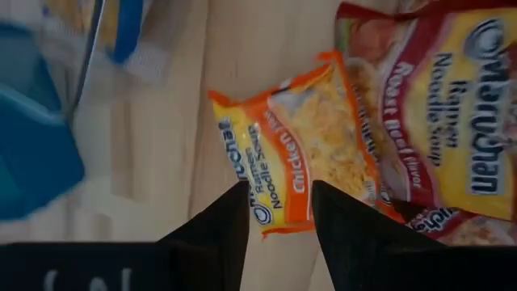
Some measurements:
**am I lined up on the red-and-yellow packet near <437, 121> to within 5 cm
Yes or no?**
no

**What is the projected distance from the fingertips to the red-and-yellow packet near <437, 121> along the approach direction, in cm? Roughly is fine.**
About 5 cm, forward only.

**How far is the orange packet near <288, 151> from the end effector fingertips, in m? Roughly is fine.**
0.07 m away.

